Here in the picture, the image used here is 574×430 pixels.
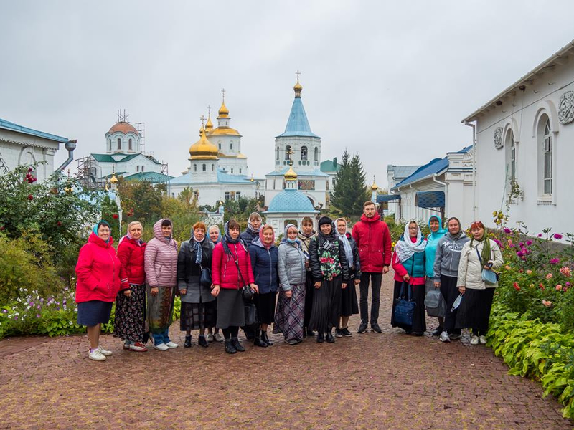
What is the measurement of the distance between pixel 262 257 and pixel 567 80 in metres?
6.55

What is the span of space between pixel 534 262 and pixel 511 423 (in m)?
3.75

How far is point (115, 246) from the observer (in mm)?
16333

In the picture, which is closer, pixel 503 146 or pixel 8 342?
pixel 8 342

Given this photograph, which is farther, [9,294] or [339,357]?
[9,294]

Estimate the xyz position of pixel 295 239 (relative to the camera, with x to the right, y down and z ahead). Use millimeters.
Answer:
(107, 313, 8257)

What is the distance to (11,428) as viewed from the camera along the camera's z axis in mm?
5163

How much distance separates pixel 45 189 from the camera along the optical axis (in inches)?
505

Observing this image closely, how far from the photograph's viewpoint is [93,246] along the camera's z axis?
7.36 metres

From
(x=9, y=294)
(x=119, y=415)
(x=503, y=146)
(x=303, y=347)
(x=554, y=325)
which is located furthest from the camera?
(x=503, y=146)

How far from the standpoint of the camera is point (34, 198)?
41.4ft

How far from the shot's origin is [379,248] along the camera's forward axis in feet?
29.4

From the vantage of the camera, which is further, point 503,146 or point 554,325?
point 503,146

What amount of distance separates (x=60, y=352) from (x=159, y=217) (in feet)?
138

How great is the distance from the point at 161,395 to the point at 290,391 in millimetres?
1226

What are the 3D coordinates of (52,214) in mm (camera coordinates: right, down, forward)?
(-4643, -7, 12560)

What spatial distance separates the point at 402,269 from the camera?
28.3ft

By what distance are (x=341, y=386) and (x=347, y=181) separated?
7324 cm

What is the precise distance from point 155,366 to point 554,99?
874 centimetres

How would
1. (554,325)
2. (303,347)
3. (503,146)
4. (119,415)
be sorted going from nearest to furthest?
1. (119,415)
2. (554,325)
3. (303,347)
4. (503,146)

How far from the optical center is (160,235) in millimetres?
7913

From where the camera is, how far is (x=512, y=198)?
1473cm

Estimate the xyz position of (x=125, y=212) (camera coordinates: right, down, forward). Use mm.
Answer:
(-3667, -57, 14462)
